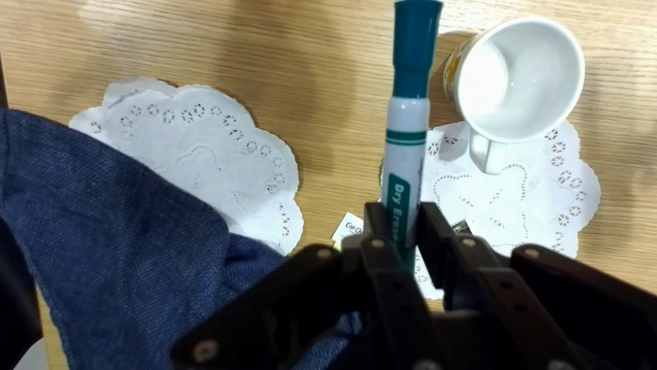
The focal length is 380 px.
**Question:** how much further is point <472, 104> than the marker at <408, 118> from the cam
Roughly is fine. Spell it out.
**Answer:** nine inches

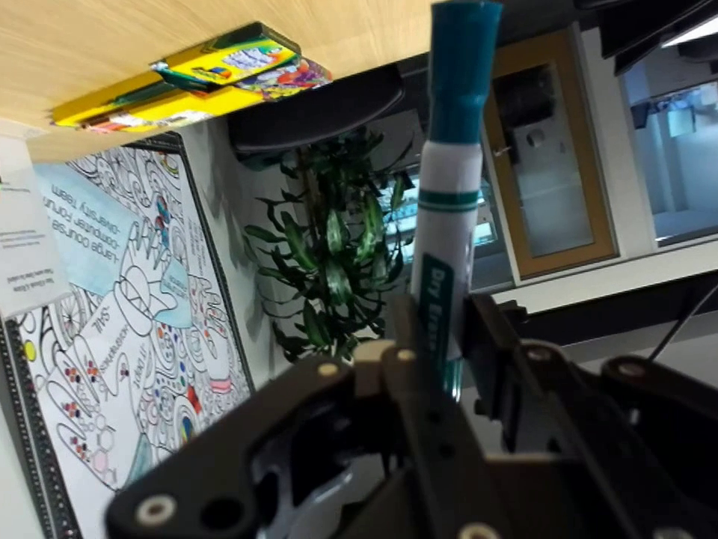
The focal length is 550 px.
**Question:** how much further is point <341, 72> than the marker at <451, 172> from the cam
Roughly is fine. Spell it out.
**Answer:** thirty-eight inches

